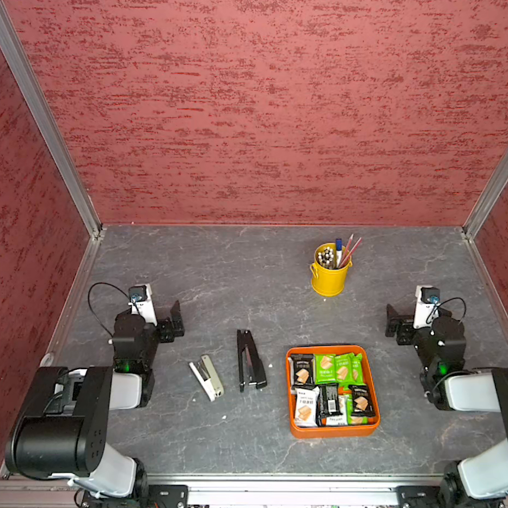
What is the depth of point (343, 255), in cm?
103.9
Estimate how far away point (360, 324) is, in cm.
101.8
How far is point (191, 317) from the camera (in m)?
1.032
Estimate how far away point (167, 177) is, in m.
1.124
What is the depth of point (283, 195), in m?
1.179
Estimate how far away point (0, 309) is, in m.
0.830
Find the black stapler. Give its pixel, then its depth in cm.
(252, 370), 91.1 cm
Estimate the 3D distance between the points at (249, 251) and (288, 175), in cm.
25.1
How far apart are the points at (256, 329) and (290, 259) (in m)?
0.258
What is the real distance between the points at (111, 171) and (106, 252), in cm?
23.7
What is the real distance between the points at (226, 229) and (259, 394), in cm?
54.7
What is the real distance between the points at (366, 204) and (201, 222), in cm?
51.8
